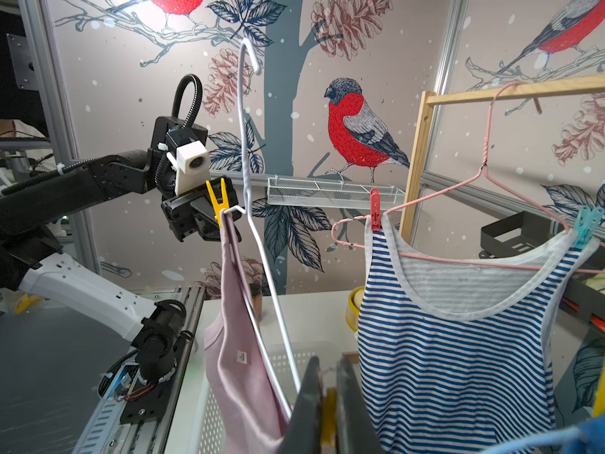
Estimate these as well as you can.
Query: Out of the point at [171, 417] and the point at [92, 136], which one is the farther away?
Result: the point at [92, 136]
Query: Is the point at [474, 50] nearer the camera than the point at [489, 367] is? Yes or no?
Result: no
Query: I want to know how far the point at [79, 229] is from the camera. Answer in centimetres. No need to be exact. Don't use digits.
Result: seventy-six centimetres
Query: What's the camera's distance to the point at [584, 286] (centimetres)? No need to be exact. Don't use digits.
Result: thirty-two centimetres
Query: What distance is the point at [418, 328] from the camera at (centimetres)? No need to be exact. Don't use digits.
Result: thirty-eight centimetres
